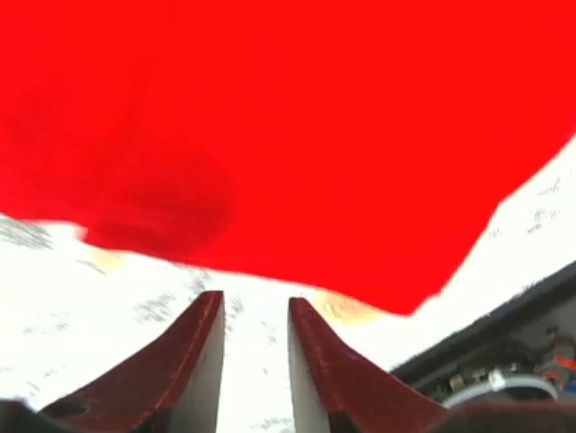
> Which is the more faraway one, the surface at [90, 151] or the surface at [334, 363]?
the surface at [90, 151]
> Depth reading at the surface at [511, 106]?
0.173 m
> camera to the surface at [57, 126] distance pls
0.163 m
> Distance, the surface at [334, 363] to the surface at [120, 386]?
0.035 m
